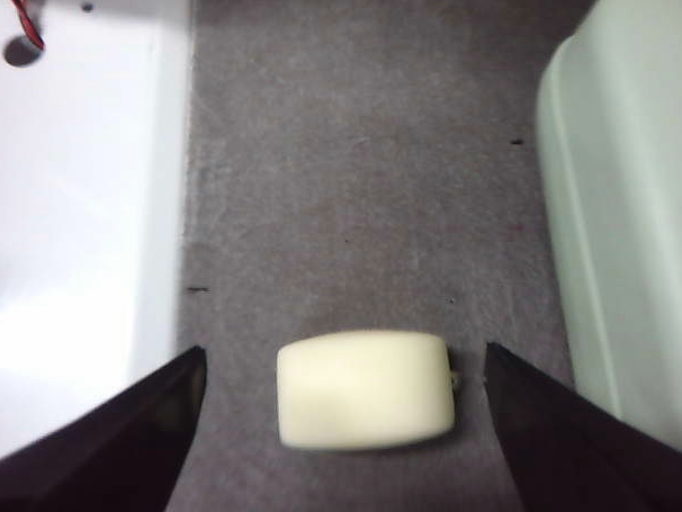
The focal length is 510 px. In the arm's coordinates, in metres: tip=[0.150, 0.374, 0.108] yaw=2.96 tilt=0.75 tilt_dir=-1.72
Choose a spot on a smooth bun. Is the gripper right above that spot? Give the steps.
Smooth bun: at (365, 389)
Spot straight below the gripper: (350, 381)
Offset right in the picture ≈ 0.004 m
Offset up in the picture ≈ -0.002 m
Picture right, in the arm's axes = (cos(yaw), sin(yaw)) = (cos(2.96), sin(2.96)) = (-0.984, 0.181)
Picture up, in the arm's axes = (-sin(yaw), cos(yaw)) = (-0.181, -0.984)
Move = offset right × picture right + offset up × picture up = 0.004 × (-0.984, 0.181) + (-0.002) × (-0.181, -0.984) = (-0.004, 0.003) m
Goal = tip + move = (0.150, 0.374) + (-0.004, 0.003) = (0.146, 0.377) m
Distance to move = √((-0.004)² + 0.003²) = 0.005 m
Lined up (within 0.02 m)? 0.005 < 0.02, so yes
